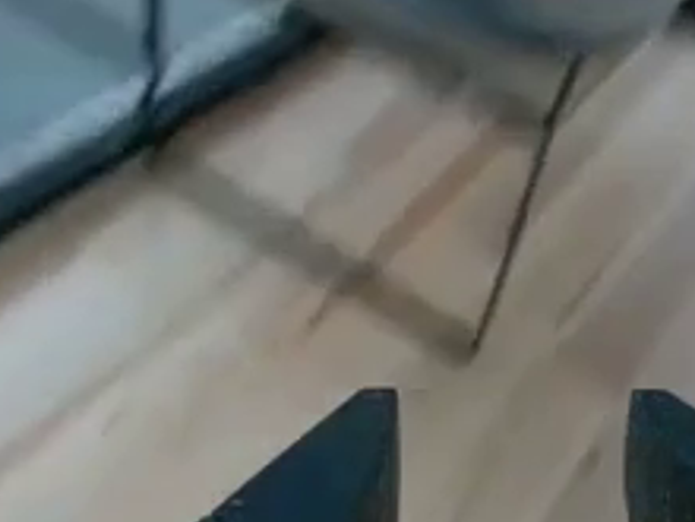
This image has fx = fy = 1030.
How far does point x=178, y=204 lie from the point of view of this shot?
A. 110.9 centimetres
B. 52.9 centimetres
B
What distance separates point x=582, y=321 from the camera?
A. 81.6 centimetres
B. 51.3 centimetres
B
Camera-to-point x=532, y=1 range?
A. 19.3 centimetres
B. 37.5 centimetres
B
